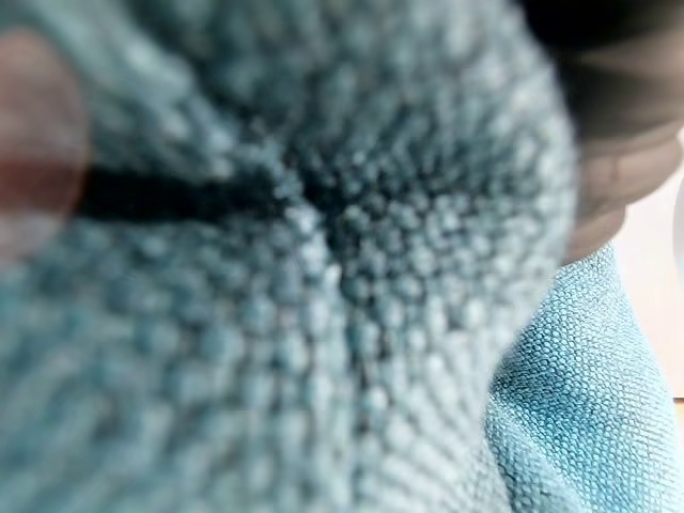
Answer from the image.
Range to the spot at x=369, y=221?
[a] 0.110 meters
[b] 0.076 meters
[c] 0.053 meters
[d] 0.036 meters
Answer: [b] 0.076 meters
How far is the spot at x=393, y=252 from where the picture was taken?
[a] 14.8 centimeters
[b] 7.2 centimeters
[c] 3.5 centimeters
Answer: [b] 7.2 centimeters
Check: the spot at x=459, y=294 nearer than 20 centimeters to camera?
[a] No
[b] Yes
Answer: [b] Yes
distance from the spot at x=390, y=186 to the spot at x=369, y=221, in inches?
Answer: 0.4 inches.
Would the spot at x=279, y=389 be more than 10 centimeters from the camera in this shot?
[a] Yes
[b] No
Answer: [b] No
